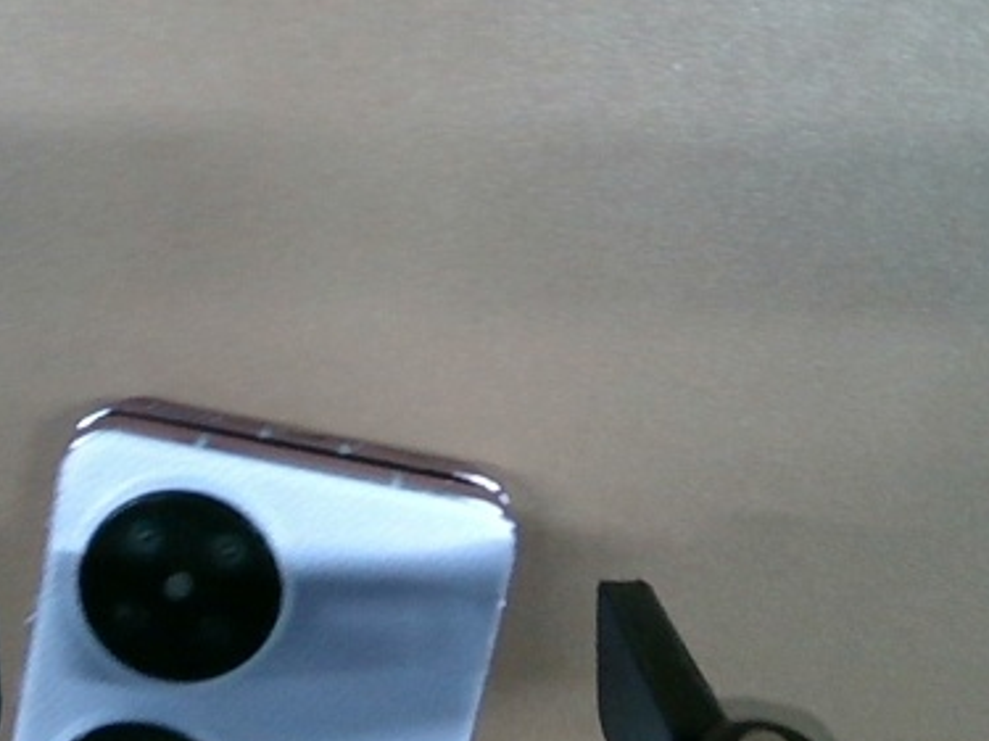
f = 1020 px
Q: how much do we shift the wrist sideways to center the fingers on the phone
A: Left by 0.003 m.
